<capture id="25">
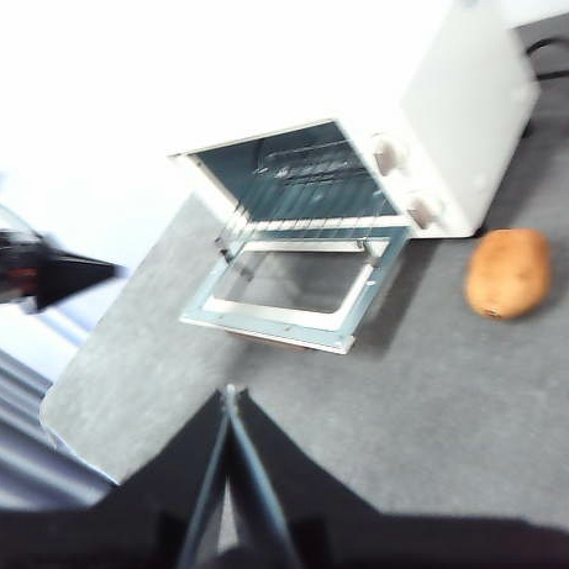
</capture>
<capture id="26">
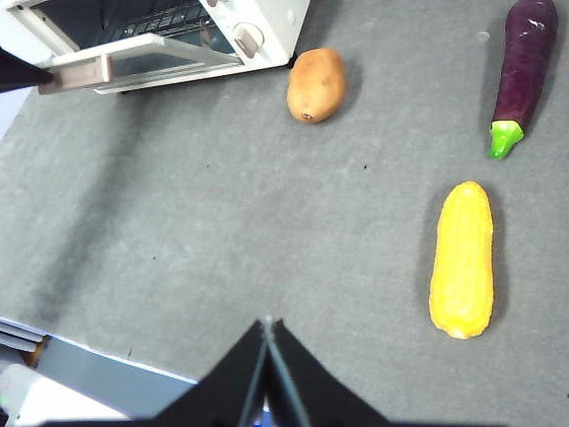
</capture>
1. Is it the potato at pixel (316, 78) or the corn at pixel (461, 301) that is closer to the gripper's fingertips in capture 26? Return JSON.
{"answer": "corn"}
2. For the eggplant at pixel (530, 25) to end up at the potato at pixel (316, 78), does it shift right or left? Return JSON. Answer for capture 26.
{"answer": "left"}
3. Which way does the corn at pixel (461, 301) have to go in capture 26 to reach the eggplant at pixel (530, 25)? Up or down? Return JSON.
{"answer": "up"}
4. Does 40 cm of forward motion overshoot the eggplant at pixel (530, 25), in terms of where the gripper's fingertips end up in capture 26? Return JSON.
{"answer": true}
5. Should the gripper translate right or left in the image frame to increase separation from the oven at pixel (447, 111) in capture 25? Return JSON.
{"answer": "left"}
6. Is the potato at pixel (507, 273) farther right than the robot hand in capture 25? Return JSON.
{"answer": true}
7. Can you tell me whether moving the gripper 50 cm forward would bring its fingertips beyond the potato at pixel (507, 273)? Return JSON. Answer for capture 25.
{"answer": true}
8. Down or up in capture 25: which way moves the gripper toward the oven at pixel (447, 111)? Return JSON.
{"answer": "up"}
